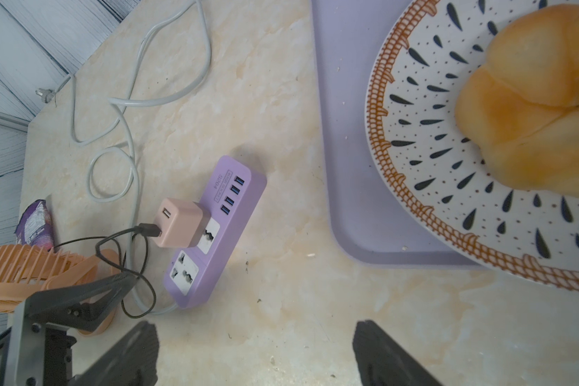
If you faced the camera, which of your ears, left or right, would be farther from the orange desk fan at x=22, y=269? left
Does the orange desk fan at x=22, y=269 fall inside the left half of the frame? yes
